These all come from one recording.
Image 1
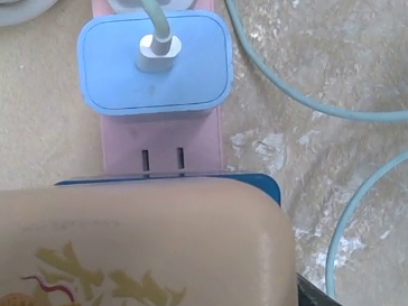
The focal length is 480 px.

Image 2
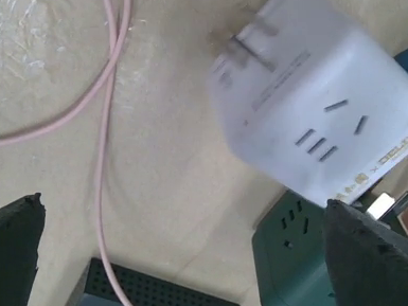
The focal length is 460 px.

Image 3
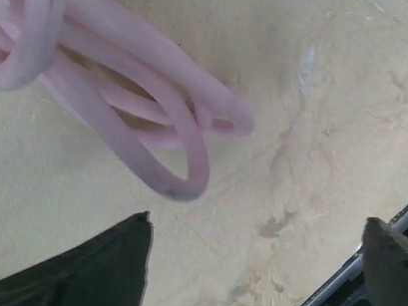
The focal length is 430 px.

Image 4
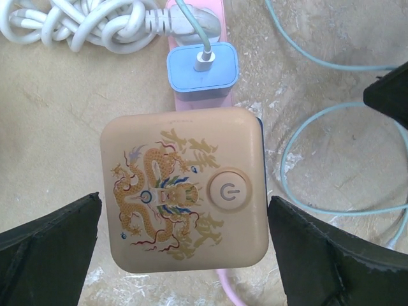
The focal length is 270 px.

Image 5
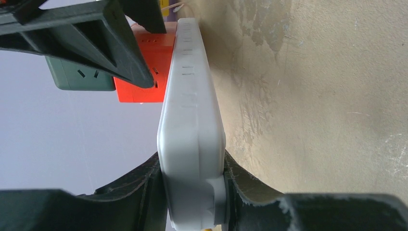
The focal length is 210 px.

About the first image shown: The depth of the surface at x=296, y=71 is 207 mm.
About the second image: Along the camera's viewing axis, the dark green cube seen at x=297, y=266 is 202 mm out.
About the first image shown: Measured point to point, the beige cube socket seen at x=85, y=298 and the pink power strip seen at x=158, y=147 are 117 mm apart.
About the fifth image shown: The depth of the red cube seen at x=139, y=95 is 202 mm.
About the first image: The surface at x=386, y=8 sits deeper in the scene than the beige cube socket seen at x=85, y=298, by 148 mm.
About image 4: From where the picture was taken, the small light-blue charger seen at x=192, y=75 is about 164 mm away.
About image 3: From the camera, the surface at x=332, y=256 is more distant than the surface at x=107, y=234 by 133 mm.
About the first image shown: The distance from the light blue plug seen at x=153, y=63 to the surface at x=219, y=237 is 76 mm.
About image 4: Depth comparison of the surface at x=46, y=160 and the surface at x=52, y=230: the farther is the surface at x=46, y=160.
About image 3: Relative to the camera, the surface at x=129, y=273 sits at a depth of 119 mm.
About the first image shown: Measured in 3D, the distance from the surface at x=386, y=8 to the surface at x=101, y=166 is 136 mm.
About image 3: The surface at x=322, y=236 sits 242 mm from the camera.
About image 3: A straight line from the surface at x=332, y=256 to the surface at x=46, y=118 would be 181 mm long.
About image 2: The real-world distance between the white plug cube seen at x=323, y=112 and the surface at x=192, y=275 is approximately 165 mm.
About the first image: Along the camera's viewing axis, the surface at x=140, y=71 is 133 mm out.
